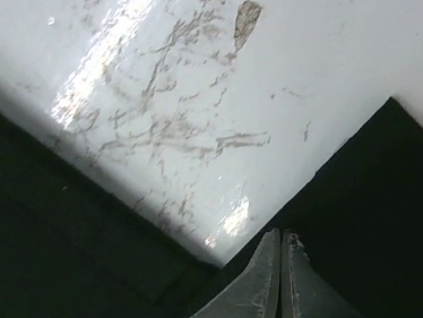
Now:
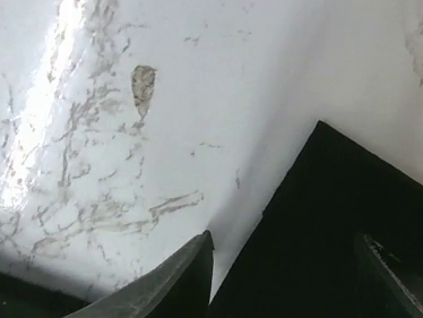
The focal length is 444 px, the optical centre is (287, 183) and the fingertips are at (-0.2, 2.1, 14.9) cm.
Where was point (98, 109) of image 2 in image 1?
[199, 32]
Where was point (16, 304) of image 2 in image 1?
[73, 194]
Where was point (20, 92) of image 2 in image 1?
out of view
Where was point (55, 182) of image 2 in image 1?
[140, 91]
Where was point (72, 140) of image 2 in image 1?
[167, 55]
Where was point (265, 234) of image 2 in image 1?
[314, 192]
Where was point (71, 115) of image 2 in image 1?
[173, 32]
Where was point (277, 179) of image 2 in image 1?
[339, 142]
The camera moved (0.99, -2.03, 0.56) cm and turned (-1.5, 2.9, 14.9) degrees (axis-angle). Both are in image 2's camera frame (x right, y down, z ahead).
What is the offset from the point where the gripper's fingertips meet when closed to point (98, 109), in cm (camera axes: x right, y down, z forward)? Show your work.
Match in image 1: (199, 32)
Lens distortion: small
With the camera's turn undone = (199, 32) rotated by (1.5, -2.9, -14.9) degrees = (136, 48)
Shift in y = 48 - 109 = -61 px
Pixels from centre = 48 - 183 = -135 px
Depth = (focal length * move down - pixels from centre * move ahead) / shift = (444 * (-2.03) - (-135) * 0.56) / (-61) = (-901.32 - (-75.6)) / (-61) = -825.72 / (-61) = 13.5 cm
Right of the camera = (x - centre x) * depth / focal length = (98 - 287) * 13.5 / 444 = -5.7 cm
Down from the camera = (y - centre y) * depth / focal length = (109 - 183) * 13.5 / 444 = -2.2 cm
From the fingertips = (right, down, depth) - fingertips = (-5.7, -2.2, 13.5) - (-0.2, 2.1, 14.9) = (-5.5, -4.3, -1.4) cm
Would the fingertips close on that exact spot? no
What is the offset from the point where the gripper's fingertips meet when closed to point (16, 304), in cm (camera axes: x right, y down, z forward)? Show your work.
Match in image 1: (73, 194)
Lens distortion: small
With the camera's turn undone = (73, 194) rotated by (1.5, -2.9, -14.9) degrees = (54, 242)
Shift in y = 242 - 304 = -62 px
Pixels from centre = 242 - 183 = 59 px
Depth = (focal length * move down - pixels from centre * move ahead) / shift = (444 * (-2.03) - 59 * 0.56) / (-62) = (-901.32 - 33.04) / (-62) = -934.36 / (-62) = 15.1 cm
Right of the camera = (x - centre x) * depth / focal length = (16 - 287) * 15.1 / 444 = -9.2 cm
Down from the camera = (y - centre y) * depth / focal length = (304 - 183) * 15.1 / 444 = 4.1 cm
From the fingertips = (right, down, depth) - fingertips = (-9.2, 4.1, 15.1) - (-0.2, 2.1, 14.9) = (-9.0, 2.0, 0.2) cm
Would the fingertips close on that exact spot? no
